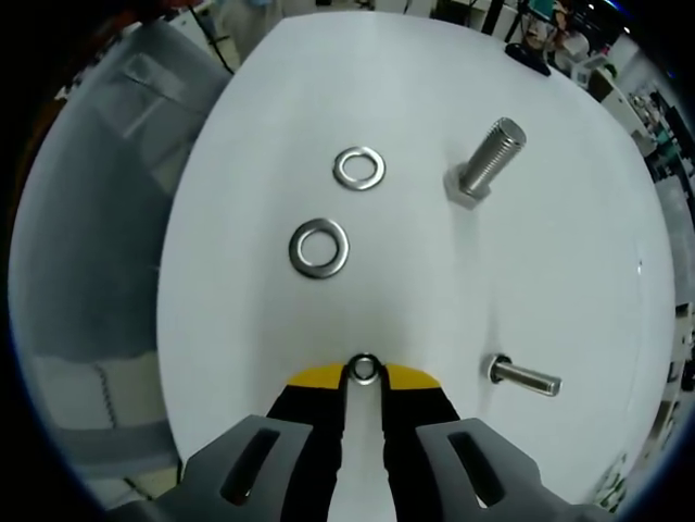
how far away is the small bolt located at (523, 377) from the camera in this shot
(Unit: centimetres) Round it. 8 centimetres.
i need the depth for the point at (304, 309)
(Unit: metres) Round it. 0.13 metres.
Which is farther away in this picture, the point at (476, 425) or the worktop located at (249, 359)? The worktop located at (249, 359).
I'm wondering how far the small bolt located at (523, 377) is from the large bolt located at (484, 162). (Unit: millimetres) 114 millimetres.
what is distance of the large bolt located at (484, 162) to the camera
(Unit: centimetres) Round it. 10 centimetres.
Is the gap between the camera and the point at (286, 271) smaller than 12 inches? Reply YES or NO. YES.
